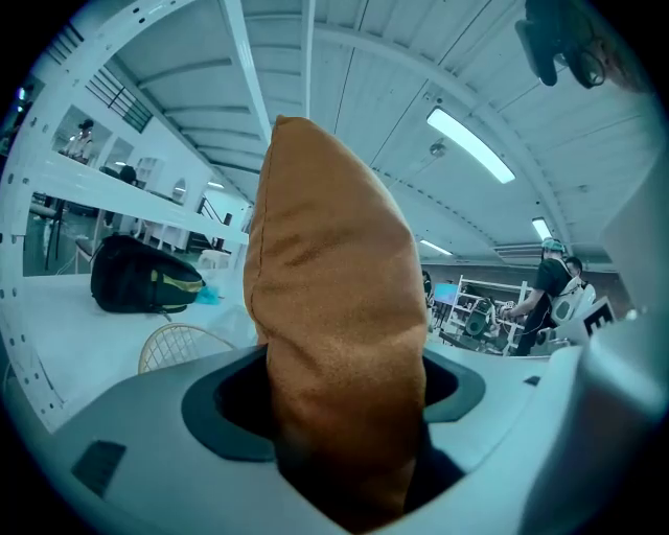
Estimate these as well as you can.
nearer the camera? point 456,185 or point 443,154 point 443,154
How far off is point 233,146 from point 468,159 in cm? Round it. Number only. 258
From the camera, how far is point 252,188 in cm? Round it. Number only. 120
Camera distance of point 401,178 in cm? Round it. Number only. 253
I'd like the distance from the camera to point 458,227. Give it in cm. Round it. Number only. 309
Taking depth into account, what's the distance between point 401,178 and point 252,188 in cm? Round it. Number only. 250
